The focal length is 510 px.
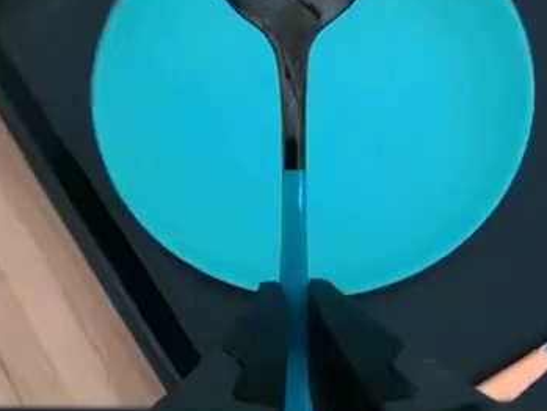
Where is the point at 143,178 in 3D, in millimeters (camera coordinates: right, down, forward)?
(-73, -15, 278)

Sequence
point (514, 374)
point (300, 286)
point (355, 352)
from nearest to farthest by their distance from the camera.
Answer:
point (355, 352), point (300, 286), point (514, 374)

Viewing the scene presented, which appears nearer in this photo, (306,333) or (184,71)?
(306,333)

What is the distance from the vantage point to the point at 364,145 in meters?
0.30

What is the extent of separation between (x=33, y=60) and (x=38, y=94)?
25mm

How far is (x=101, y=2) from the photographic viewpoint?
0.33m

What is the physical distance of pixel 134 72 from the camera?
0.30 meters

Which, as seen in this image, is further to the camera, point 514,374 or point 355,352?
point 514,374

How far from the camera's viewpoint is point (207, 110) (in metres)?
0.30

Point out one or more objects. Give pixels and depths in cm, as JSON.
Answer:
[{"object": "spoon", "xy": [287, 25], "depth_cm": 10.3}]

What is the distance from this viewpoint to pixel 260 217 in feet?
0.94

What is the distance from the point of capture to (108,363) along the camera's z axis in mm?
285

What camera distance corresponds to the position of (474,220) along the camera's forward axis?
280 mm

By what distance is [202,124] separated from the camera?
0.30 metres

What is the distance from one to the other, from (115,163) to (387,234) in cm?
15.4

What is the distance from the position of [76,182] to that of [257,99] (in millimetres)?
120

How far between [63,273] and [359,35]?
230mm

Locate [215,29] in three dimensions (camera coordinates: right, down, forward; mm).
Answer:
(-36, -109, 314)
